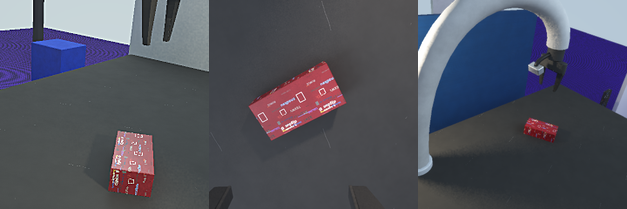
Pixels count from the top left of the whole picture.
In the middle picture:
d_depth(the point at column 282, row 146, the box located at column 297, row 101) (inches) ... 3
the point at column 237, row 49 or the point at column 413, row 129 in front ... point at column 237, row 49
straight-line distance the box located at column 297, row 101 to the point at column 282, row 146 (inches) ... 4
